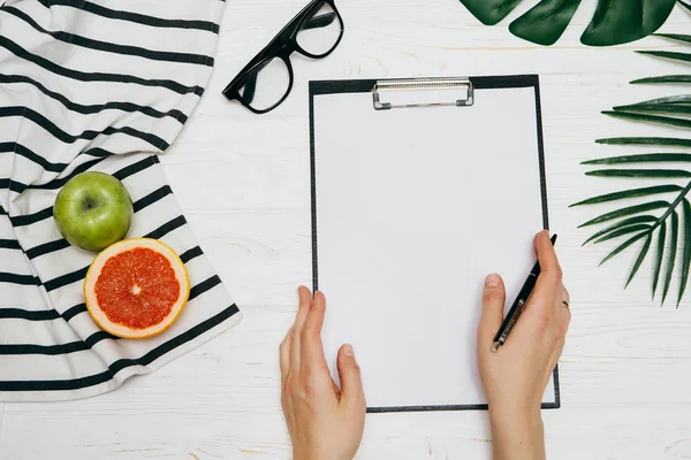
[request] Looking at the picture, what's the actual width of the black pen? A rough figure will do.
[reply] 1 centimetre
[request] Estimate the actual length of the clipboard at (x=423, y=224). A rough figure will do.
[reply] 32 centimetres
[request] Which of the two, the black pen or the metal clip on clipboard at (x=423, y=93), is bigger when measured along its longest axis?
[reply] the black pen
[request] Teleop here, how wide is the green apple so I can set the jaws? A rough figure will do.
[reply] 7 centimetres
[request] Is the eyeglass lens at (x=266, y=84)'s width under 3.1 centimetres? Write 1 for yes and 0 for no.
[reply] 0
